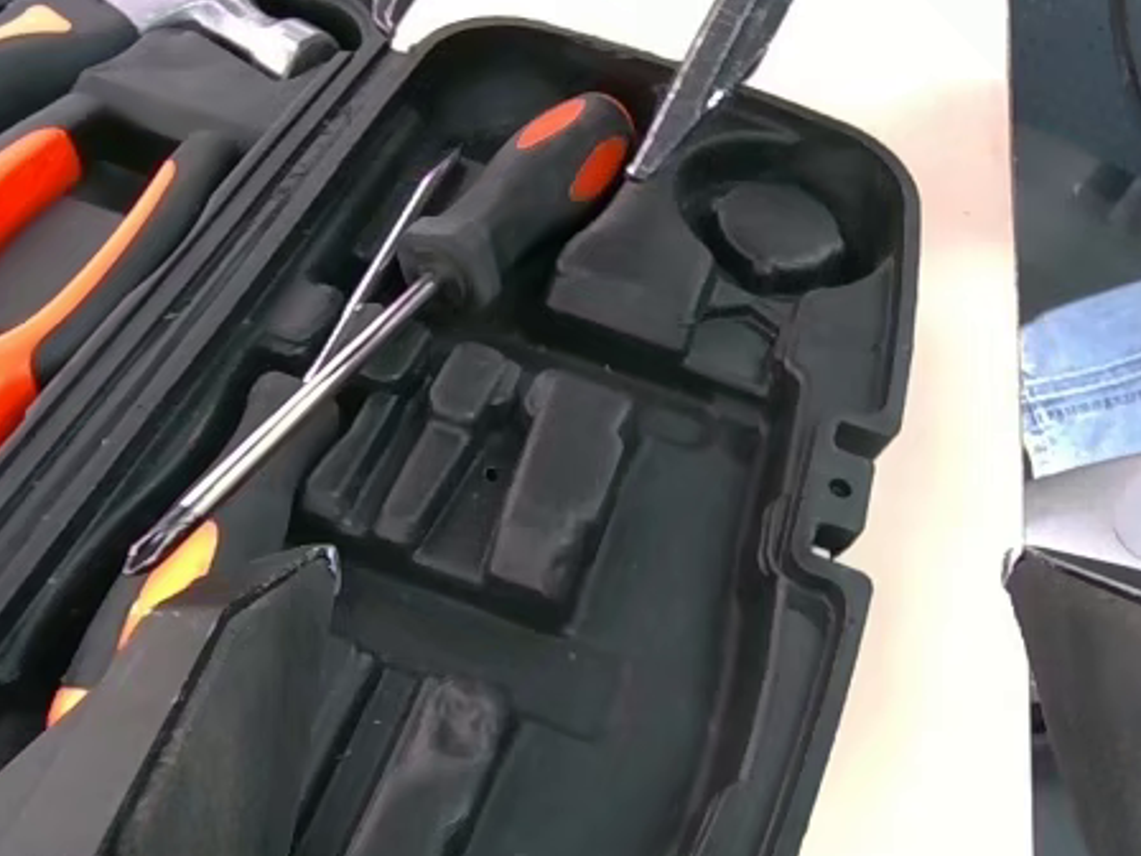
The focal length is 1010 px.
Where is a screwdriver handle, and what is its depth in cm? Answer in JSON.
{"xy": [553, 171], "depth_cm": 23.8}
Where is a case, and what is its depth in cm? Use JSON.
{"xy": [587, 490], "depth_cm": 19.4}
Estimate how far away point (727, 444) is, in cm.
22.7
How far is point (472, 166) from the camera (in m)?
0.25
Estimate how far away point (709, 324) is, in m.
0.23
